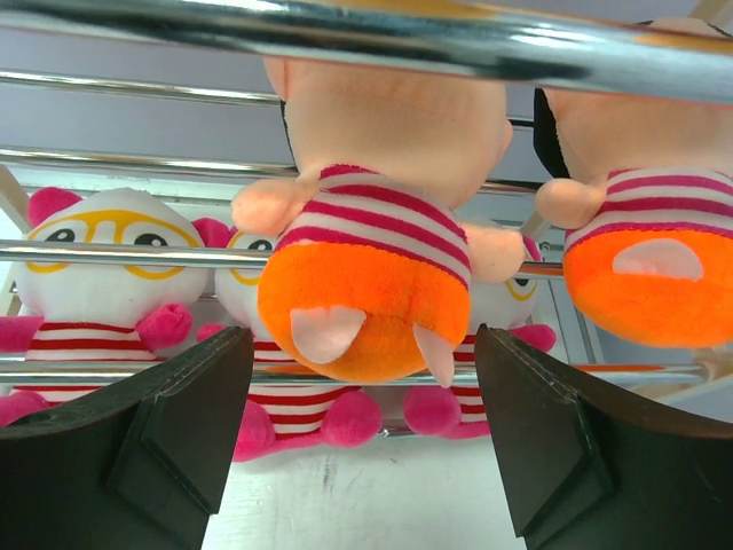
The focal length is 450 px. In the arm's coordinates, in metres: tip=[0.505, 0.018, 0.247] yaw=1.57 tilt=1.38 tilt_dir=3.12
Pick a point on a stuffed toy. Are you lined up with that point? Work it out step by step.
Stuffed toy: at (645, 205)
Spot straight below the gripper: (355, 330)
Offset right in the image: about 0.123 m
Offset up in the image: about 0.061 m
Image right, in the arm's axes = (cos(yaw), sin(yaw)) = (cos(1.57), sin(1.57)) = (0.001, 1.000)
Image up, in the arm's axes = (-sin(yaw), cos(yaw)) = (-1.000, 0.001)
Move = offset right * image right + offset up * image up = 0.123 * (0.001, 1.000) + 0.061 * (-1.000, 0.001) = (-0.061, 0.123) m
New position = tip + move = (0.505, 0.018) + (-0.061, 0.123) = (0.444, 0.141) m
Length of the move = sqrt((-0.061)^2 + 0.123^2) = 0.137 m
Lined up (within 0.02 m)? 0.137 >= 0.02, so no
